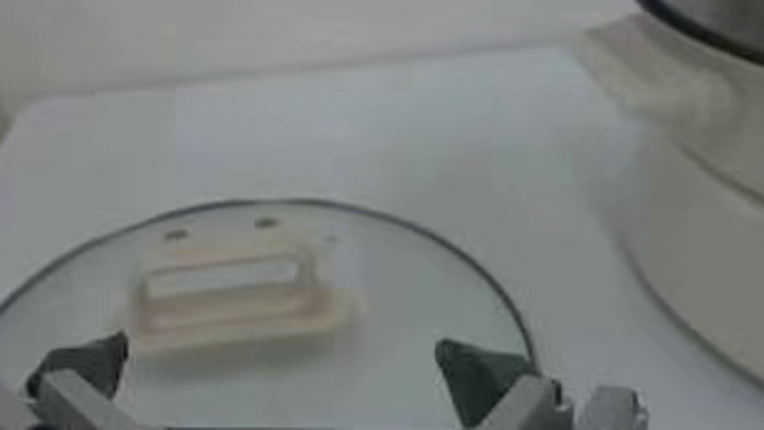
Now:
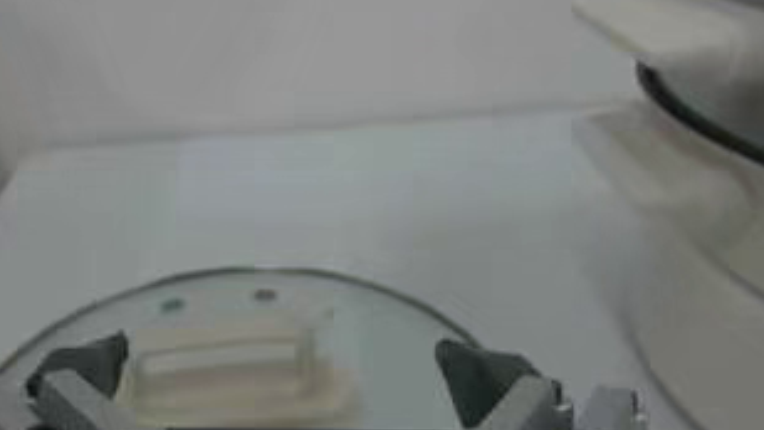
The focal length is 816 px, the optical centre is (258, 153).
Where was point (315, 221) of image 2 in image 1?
[315, 155]
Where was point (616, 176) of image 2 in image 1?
[610, 84]
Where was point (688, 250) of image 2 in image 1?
[682, 159]
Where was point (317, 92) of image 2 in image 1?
[315, 32]
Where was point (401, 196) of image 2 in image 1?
[400, 129]
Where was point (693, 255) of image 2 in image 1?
[687, 163]
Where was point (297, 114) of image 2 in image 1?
[296, 55]
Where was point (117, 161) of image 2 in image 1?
[117, 106]
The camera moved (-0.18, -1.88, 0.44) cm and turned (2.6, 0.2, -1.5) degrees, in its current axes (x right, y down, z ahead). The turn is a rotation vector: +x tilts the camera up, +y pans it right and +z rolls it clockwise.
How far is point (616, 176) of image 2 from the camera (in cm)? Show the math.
Match in image 1: (610, 84)
Lens distortion: small
Corrected for the turn = (610, 84) rotated by (-2.6, -0.2, 1.5) degrees = (607, 130)
Disparity in y = 130 - 176 = -46 px
Pixels from centre = 130 - 153 = -23 px
Depth = (focal length × move down - pixels from centre × move ahead) / disparity = (816 × (-1.88) - (-23) × 0.44) / (-46) = (-1534.08 - (-10.12)) / (-46) = -1523.96 / (-46) = 33.1 cm
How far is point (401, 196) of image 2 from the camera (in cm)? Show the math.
Match in image 1: (400, 129)
Lens distortion: small
Corrected for the turn = (400, 129) rotated by (-2.6, -0.2, 1.5) degrees = (397, 170)
Disparity in y = 170 - 196 = -26 px
Pixels from centre = 170 - 153 = 17 px
Depth = (focal length × move down - pixels from centre × move ahead) / disparity = (816 × (-1.88) - 17 × 0.44) / (-26) = (-1534.08 - 7.48) / (-26) = -1541.56 / (-26) = 59.3 cm
